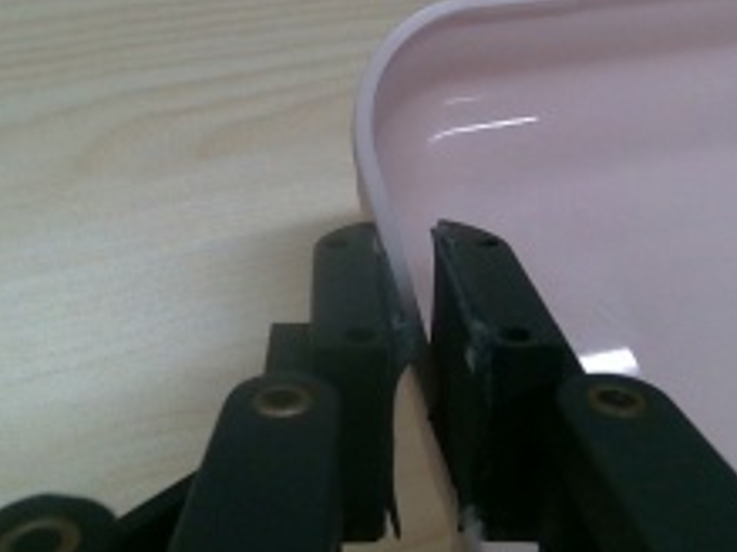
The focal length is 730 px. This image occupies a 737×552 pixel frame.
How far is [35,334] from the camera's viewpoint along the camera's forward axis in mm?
187

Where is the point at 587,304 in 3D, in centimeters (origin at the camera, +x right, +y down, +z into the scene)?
(4.7, 0.6, 16.2)

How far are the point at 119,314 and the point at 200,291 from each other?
2.2 centimetres

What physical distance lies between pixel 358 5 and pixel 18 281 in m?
0.128

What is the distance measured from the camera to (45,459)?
0.184 m

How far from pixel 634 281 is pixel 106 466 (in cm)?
13.7

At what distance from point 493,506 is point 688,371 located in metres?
0.097

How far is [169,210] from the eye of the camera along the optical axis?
7.87 inches

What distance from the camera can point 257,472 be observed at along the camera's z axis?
6.2 cm

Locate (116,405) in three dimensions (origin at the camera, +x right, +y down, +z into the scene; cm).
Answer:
(-6.6, 3.4, 19.0)

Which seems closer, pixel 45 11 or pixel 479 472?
pixel 479 472

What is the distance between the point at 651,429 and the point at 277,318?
0.144 metres

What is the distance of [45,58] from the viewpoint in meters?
0.197

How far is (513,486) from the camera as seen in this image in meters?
0.081

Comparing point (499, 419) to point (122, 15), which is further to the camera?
point (122, 15)

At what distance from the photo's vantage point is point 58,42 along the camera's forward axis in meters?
0.199

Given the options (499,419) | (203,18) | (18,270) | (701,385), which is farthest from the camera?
(203,18)

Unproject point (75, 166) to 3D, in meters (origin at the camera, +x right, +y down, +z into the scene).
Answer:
(-0.080, -0.030, 0.195)

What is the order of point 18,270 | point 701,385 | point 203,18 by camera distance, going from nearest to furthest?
1. point 701,385
2. point 18,270
3. point 203,18

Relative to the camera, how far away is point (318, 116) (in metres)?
0.214

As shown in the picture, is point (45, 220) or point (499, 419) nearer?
point (499, 419)

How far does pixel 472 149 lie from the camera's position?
163 millimetres

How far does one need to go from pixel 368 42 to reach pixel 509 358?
16.6cm
